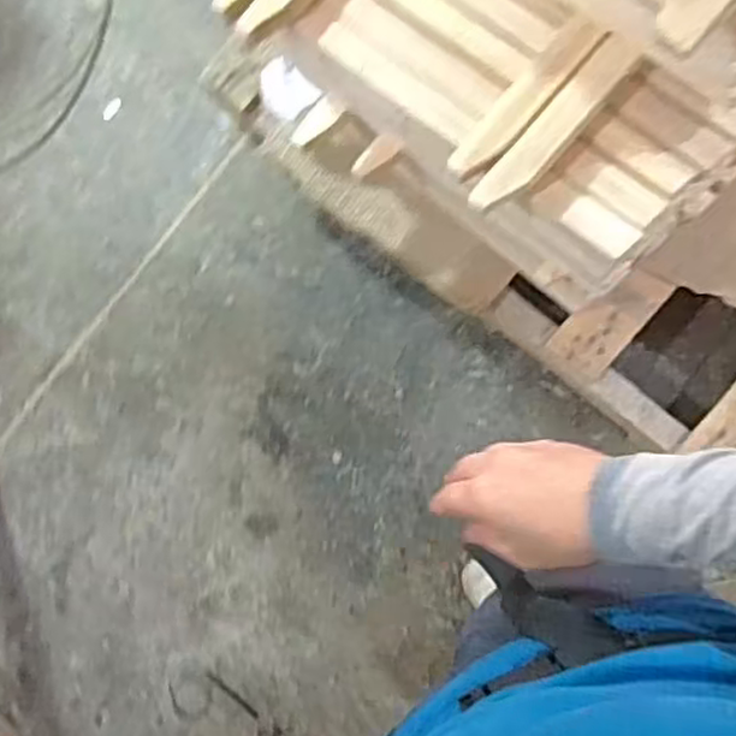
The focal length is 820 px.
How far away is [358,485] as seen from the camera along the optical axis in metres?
1.295

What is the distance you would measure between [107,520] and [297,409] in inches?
14.69

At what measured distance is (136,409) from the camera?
137.6 centimetres

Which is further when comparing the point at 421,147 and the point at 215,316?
the point at 215,316

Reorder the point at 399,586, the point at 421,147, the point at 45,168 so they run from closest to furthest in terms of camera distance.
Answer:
the point at 421,147 < the point at 399,586 < the point at 45,168

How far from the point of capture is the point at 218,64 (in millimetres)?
1319

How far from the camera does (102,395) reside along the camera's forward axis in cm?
138.3

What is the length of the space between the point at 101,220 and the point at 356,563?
0.737 meters

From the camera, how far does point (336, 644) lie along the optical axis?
50.12 inches

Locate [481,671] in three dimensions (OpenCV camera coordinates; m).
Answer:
(0.057, 0.153, 0.408)

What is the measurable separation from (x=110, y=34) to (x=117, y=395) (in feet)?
2.125

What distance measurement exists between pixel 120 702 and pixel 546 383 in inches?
34.08

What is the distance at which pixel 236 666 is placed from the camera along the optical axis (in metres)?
1.282

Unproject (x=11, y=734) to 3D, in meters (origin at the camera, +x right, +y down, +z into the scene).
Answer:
(-0.596, 0.612, 1.308)

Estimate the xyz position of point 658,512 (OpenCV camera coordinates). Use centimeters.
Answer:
(13.0, 6.5, 37.0)

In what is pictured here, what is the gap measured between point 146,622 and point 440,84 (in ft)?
3.134

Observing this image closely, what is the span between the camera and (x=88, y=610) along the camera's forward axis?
1.327 meters

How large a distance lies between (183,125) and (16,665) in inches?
38.04

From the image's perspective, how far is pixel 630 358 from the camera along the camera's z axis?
1.273m

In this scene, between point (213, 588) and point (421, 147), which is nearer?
point (421, 147)

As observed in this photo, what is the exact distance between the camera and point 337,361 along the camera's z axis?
1.331 m

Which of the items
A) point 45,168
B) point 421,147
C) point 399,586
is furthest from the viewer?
point 45,168
